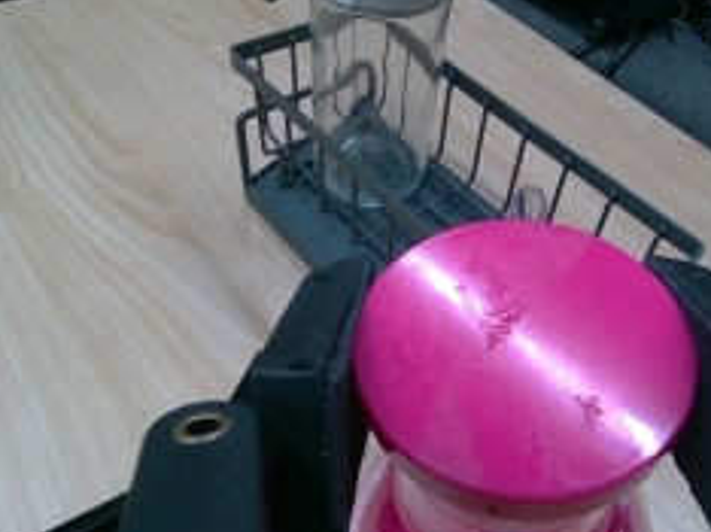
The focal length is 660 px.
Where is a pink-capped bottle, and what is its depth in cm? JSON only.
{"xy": [524, 360], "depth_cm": 6.9}
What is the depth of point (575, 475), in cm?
6.2
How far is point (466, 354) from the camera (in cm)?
7.0
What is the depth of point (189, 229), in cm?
38.1
